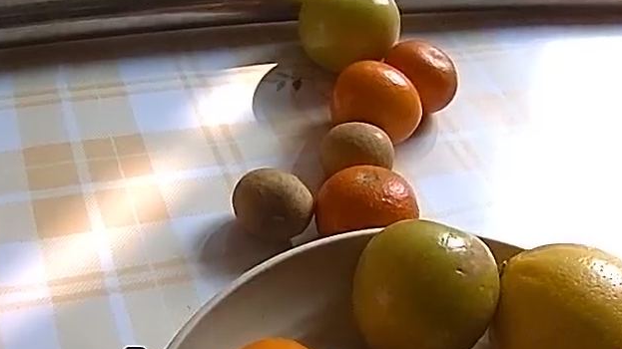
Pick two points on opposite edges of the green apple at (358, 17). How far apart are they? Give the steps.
Actual size ≈ 4.9 cm
Edges: (298, 36), (398, 6)
Size in the image = √((398 − 298)² + (36 − 6)²) = 104 px
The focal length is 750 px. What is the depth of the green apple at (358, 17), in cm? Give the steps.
Depth = focal length × actual size ÷ size in the image = 750 × 4.9 ÷ 104 = 35.3 cm
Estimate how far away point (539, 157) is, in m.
0.330
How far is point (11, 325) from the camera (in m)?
0.235
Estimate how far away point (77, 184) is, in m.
0.284
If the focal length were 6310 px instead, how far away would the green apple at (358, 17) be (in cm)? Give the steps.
Depth = focal length × actual size ÷ size in the image = 6310 × 4.9 ÷ 104 = 297.3 cm
